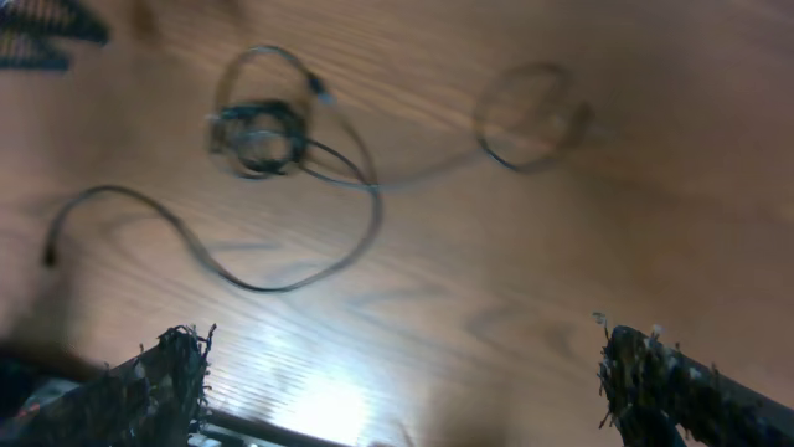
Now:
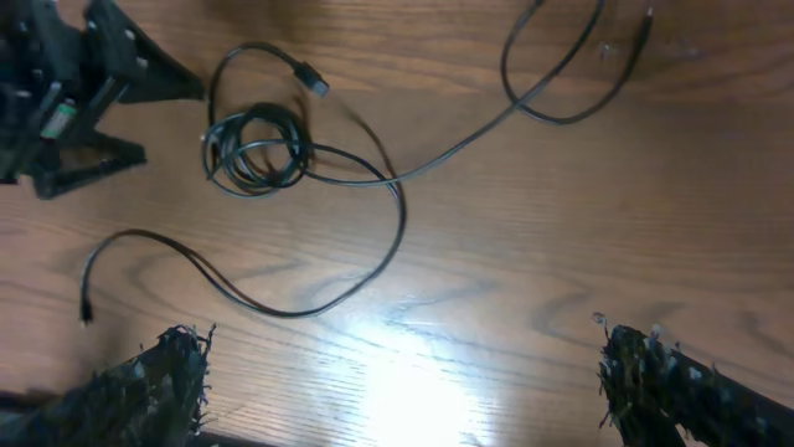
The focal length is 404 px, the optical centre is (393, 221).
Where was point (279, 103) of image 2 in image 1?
[288, 103]
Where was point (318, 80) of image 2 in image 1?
[326, 91]
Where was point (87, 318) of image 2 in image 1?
[49, 264]
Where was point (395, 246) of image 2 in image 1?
[365, 244]
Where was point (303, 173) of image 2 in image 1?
[295, 167]
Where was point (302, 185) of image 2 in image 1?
[295, 177]
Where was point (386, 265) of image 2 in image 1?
[356, 259]
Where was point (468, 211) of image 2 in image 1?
[430, 225]
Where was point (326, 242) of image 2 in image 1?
[304, 231]
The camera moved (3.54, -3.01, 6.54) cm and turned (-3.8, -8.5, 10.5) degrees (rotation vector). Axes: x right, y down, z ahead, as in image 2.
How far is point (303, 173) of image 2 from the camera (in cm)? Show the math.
Same point in image 1: (295, 167)
Lens distortion: small
Without the rotation = (295, 167) rotated by (3.8, 8.5, -10.5) degrees = (345, 154)
Disparity in x = 345 − 303 = 42 px
Pixels from centre = 345 − 393 = -48 px
Depth = (focal length × move right − pixels from centre × move ahead) / disparity = (404 × 3.54 − (-48) × 6.54) / 42 = (1430.16 − (-313.92)) / 42 = 1744.08 / 42 = 41.5 cm
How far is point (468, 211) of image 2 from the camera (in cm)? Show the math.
Same point in image 1: (430, 225)
Lens distortion: small
Without the rotation = (430, 225) rotated by (3.8, 8.5, -10.5) degrees = (489, 185)
Disparity in y = 185 − 211 = -26 px
Pixels from centre = 185 − 221 = -36 px
Depth = (focal length × move down − pixels from centre × move ahead) / disparity = (404 × (-3.01) − (-36) × 6.54) / (-26) = (-1216.04 − (-235.44)) / (-26) = -980.6 / (-26) = 37.7 cm
